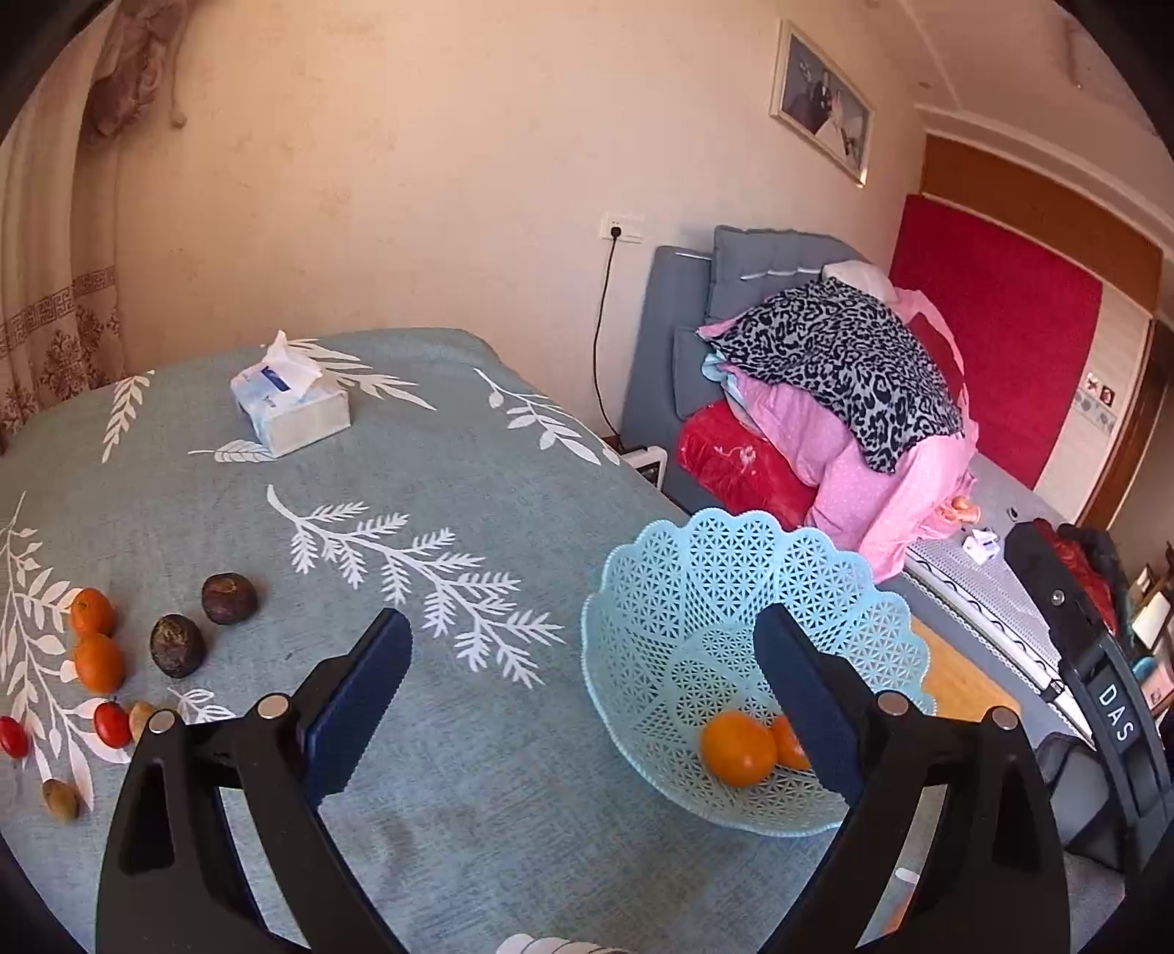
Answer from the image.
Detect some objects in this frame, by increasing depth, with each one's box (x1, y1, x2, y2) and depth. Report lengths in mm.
- orange fruit: [700, 711, 777, 787]; 186 mm
- orange fruit: [770, 715, 812, 771]; 187 mm
- dark brown round fruit: [201, 573, 258, 625]; 209 mm
- light blue plastic basket: [581, 509, 936, 837]; 275 mm
- tissue pack: [230, 332, 351, 457]; 343 mm
- pink blanket: [724, 289, 978, 582]; 1045 mm
- leopard print blanket: [710, 278, 963, 474]; 1237 mm
- red blanket: [677, 398, 817, 530]; 1377 mm
- gray pillow: [708, 225, 864, 321]; 1423 mm
- gray pillow: [672, 328, 723, 421]; 1542 mm

